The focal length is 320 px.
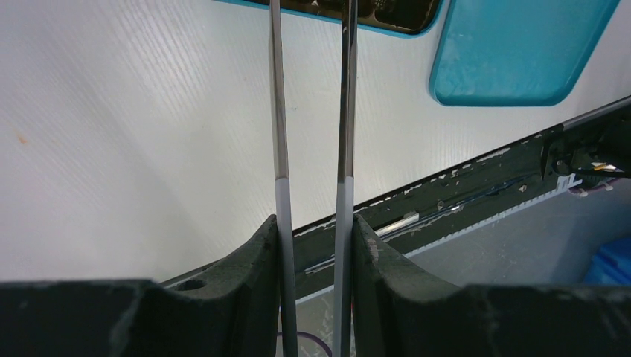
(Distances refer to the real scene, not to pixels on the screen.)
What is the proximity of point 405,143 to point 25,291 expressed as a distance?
351 millimetres

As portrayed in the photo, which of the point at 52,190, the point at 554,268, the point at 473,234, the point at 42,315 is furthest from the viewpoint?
the point at 554,268

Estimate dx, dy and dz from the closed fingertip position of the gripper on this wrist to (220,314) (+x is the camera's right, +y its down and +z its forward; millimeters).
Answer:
(-15, 4, -95)

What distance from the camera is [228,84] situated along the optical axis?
0.897ft

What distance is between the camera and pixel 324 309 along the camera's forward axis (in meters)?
0.484

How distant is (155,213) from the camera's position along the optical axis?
323 millimetres

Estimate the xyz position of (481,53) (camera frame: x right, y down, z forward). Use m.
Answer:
(0.159, -0.125, 0.316)

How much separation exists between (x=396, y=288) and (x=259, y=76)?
248 mm

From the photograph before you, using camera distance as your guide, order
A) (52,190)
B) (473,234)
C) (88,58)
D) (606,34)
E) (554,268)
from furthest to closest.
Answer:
(554,268), (473,234), (606,34), (52,190), (88,58)

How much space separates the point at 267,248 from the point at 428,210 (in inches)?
14.29

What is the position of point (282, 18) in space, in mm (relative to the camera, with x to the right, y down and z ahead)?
(-31, -129, 256)

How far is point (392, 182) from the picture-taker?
0.385 meters

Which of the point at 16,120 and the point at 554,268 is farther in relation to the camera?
the point at 554,268

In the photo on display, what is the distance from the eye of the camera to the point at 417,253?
0.468 meters

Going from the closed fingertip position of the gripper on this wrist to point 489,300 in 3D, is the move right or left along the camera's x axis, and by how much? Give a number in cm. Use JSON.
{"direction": "right", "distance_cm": 2.0}

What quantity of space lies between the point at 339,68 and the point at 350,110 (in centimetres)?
17.6

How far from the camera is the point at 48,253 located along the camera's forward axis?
31.5 centimetres

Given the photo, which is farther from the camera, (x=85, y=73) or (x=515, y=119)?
(x=515, y=119)

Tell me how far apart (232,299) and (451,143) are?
0.363 metres

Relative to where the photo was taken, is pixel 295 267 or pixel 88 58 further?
pixel 295 267

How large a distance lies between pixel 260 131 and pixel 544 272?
0.623 m

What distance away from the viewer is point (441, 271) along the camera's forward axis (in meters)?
0.515

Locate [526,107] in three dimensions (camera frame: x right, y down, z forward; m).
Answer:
(0.243, -0.085, 0.376)

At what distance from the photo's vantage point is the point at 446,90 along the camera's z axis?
0.330m

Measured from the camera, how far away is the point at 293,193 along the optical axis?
0.354m

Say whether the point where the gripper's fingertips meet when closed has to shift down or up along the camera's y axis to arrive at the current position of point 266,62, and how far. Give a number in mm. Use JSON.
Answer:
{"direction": "up", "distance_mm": 118}

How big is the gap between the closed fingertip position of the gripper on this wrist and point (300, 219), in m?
0.232
